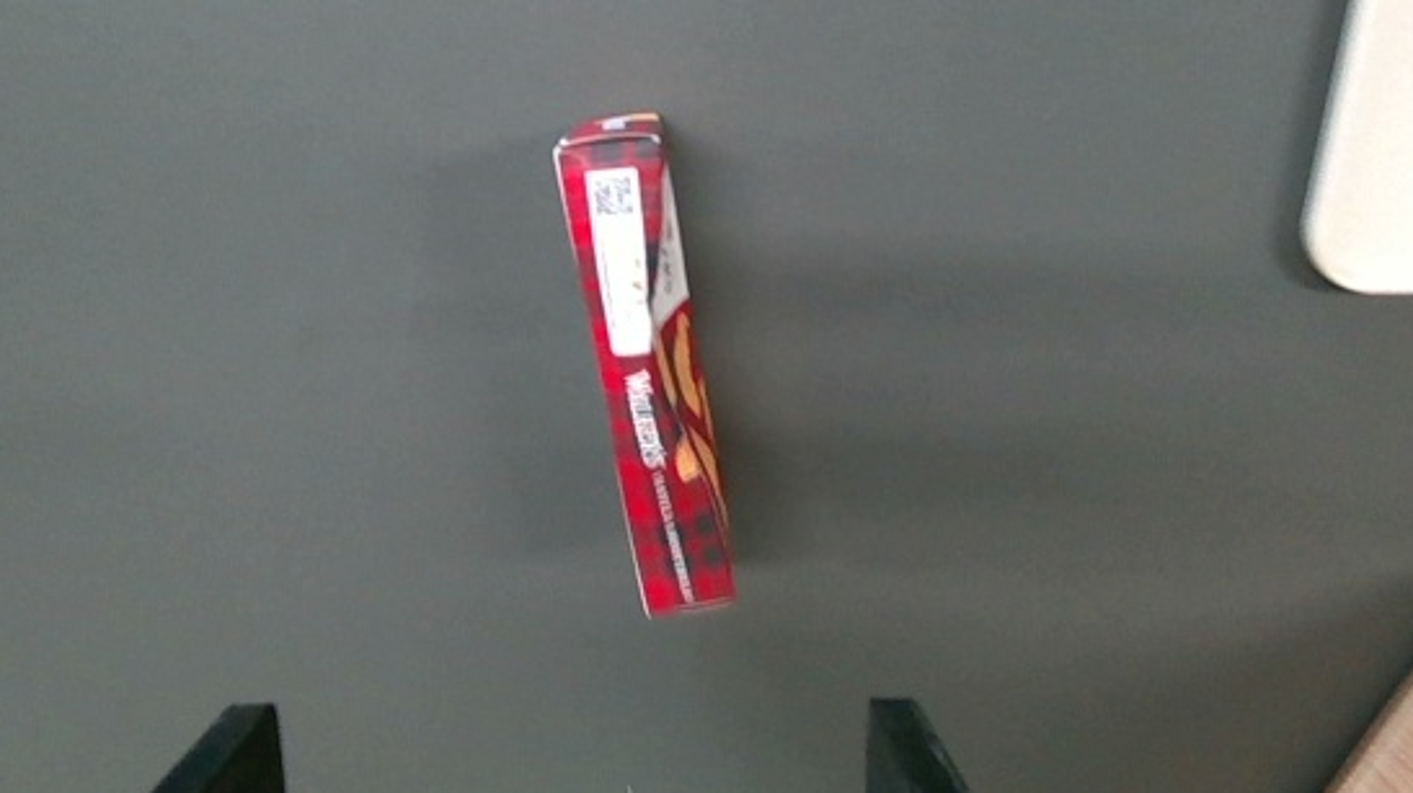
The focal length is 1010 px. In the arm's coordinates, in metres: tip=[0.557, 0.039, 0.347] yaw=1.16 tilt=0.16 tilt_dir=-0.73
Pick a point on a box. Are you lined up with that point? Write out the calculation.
Box: pixel (613, 158)
Going straight down, the gripper lands at: (636, 324)
Offset right in the picture ≈ -0.008 m
Offset up in the picture ≈ 0.063 m
Picture right, in the arm's axes = (cos(yaw), sin(yaw)) = (cos(1.16), sin(1.16)) = (0.399, 0.917)
Picture up, in the arm's axes = (-sin(yaw), cos(yaw)) = (-0.917, 0.399)
Move = offset right × picture right + offset up × picture up = -0.008 × (0.399, 0.917) + 0.063 × (-0.917, 0.399) = (-0.061, 0.018) m
Goal = tip + move = (0.557, 0.039) + (-0.061, 0.018) = (0.496, 0.057) m
Length of the move = √((-0.061)² + 0.018²) = 0.064 m
Lined up (within 0.02 m)? 0.064 ≥ 0.02, so no
